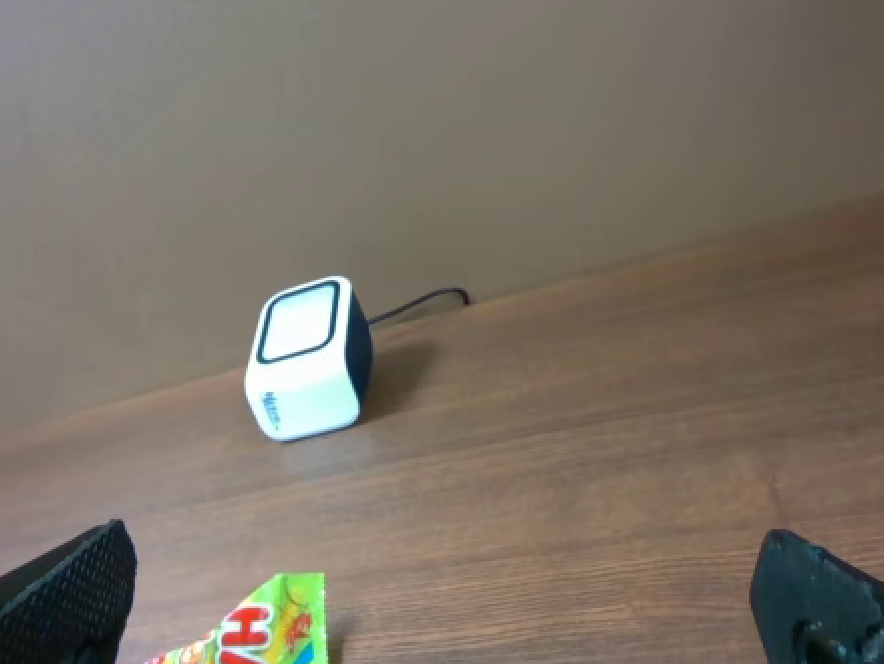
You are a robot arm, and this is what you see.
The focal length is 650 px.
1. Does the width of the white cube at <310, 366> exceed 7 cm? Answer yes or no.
Yes
